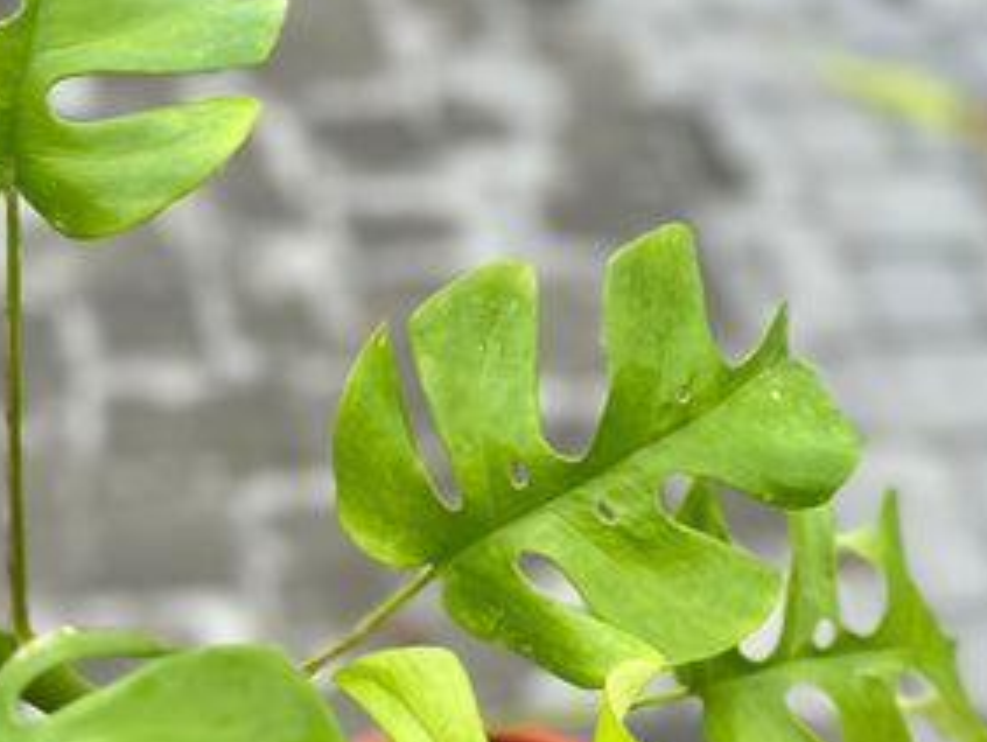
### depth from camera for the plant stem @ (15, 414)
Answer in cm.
62.1

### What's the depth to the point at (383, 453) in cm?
62.1

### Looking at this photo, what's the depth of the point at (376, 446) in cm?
62.0

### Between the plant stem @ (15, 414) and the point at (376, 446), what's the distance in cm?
7.9

